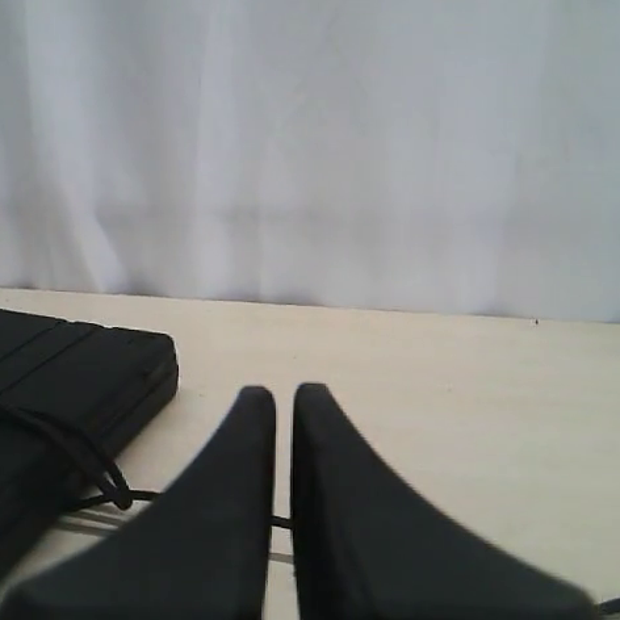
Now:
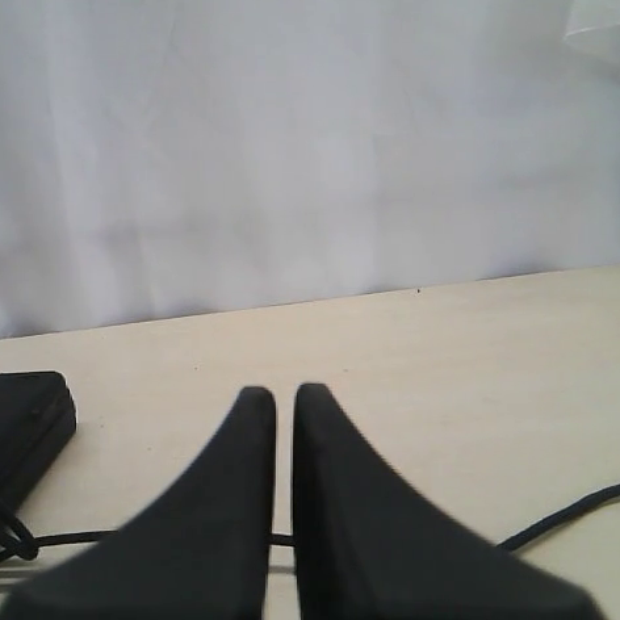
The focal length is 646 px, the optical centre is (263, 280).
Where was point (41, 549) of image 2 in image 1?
[133, 502]
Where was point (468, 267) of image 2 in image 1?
[596, 307]
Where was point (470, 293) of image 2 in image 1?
[594, 335]
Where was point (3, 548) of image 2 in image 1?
[101, 492]
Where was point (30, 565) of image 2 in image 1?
[121, 515]
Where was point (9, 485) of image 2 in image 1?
[112, 434]
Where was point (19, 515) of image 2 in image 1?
[118, 464]
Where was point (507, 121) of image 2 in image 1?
out of view
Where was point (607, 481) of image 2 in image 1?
out of view
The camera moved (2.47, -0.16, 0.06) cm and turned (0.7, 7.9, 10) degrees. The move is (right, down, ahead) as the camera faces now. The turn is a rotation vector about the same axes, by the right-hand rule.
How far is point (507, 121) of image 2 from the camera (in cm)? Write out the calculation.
In image 1: out of view, so can't triangulate
Estimated depth ≈ 67.6 cm
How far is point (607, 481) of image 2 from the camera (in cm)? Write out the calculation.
In image 1: out of view, so can't triangulate
Estimated depth ≈ 42.8 cm
